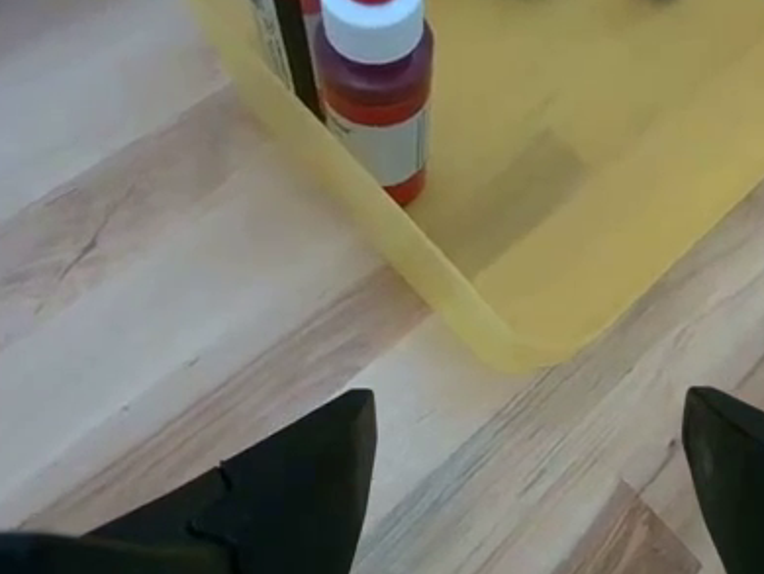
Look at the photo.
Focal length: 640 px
Along the line the hand is pointing, how far ahead of the fingertips does the small bottle @ <375, 38> lie?
A) 11 inches B) 3 inches C) 6 inches
Answer: B
gripper has to go left to reach the small bottle @ <375, 38>?
A) Yes B) No
Answer: A
in the cam frame, jaws up or down toward the small bottle @ <375, 38>
A) up B) down
Answer: A
